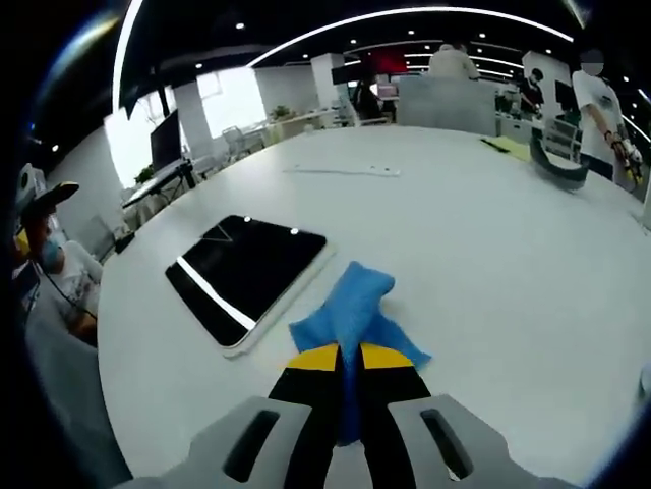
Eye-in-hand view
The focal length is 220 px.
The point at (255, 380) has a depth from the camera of 13 cm.
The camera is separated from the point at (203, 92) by 306 cm.
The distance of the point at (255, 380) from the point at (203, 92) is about 552 cm.
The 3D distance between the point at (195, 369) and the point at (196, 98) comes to 539 cm.
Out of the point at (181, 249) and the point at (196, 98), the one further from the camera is the point at (196, 98).
